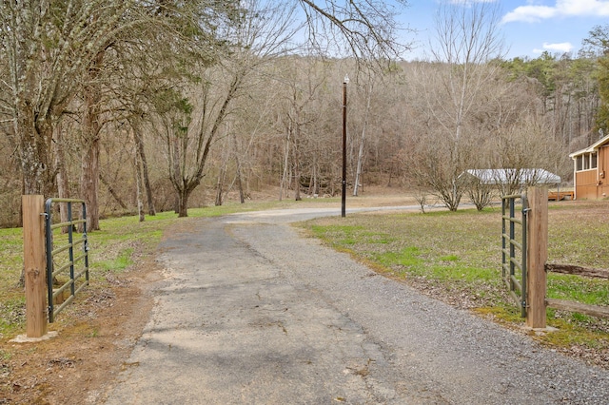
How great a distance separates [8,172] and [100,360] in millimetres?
23667

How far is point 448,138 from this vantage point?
23156 mm

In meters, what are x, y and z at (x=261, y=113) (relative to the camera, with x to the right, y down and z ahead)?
(-3.02, -6.20, 32.97)

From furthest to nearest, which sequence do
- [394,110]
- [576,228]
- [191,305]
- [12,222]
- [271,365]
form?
[394,110]
[12,222]
[576,228]
[191,305]
[271,365]

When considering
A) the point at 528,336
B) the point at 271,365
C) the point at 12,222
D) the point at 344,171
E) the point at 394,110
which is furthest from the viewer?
the point at 394,110

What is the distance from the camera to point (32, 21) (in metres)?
6.36

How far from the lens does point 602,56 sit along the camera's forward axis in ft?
163

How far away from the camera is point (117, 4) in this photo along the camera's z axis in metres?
6.64

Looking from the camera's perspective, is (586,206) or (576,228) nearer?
(576,228)

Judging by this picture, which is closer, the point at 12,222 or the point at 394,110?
the point at 12,222

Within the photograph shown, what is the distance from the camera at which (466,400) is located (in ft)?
10.8

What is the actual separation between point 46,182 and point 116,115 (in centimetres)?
973

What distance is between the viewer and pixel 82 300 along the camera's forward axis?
6320mm

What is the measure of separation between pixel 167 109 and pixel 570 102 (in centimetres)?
6774

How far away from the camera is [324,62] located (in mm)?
10023

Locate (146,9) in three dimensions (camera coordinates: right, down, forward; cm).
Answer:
(-267, -324, 797)

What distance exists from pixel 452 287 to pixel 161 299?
418cm

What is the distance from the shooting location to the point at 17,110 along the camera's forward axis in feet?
20.5

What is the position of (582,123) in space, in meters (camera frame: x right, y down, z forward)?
(39.65, -11.32, 67.44)

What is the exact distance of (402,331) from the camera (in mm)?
4977

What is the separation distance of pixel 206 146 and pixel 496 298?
18850mm

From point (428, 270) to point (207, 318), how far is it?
4338 mm

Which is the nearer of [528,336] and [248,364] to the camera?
[248,364]
